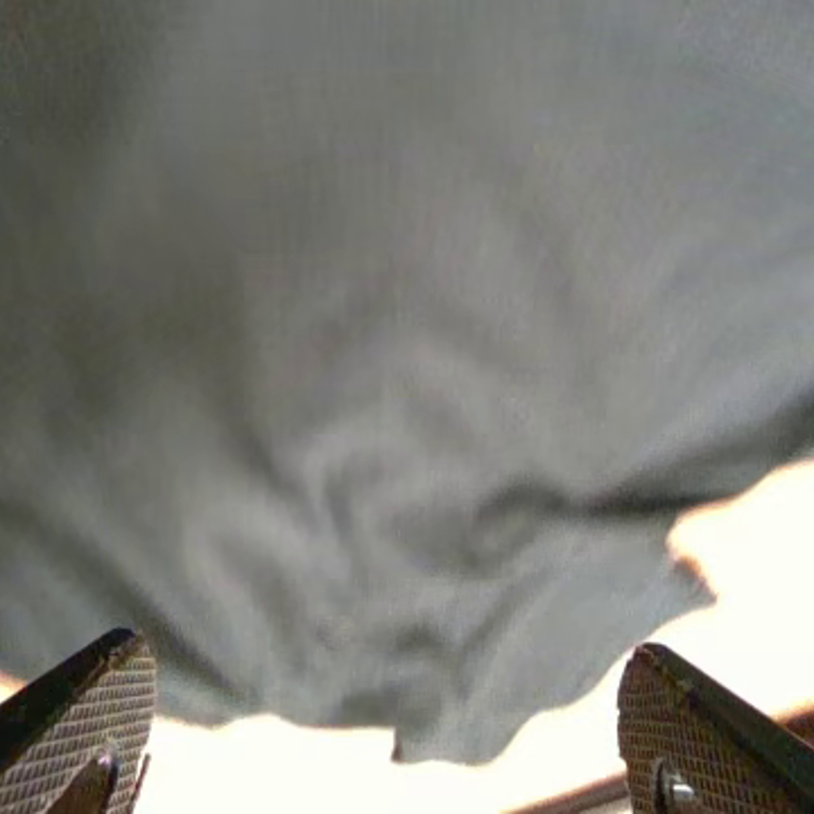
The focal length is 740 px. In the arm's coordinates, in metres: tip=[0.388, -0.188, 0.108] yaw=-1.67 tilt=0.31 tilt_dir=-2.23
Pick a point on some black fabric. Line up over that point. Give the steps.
Black fabric: pixel (240, 326)
Going straight down, the gripper lands at: (269, 287)
Offset right in the picture ≈ -0.009 m
Offset up in the picture ≈ -0.010 m
Picture right, in the arm's axes = (cos(yaw), sin(yaw)) = (cos(-1.67), sin(-1.67)) = (-0.099, -0.995)
Picture up, in the arm's axes = (-sin(yaw), cos(yaw)) = (0.995, -0.099)
Move = offset right × picture right + offset up × picture up = -0.009 × (-0.099, -0.995) + (-0.010) × (0.995, -0.099) = (-0.009, 0.010) m
Goal = tip + move = (0.388, -0.188) + (-0.009, 0.010) = (0.379, -0.178) m
Distance to move = √((-0.009)² + 0.010²) = 0.013 m
Lined up to begin with (within 0.02 m)? 0.013 < 0.02, so yes
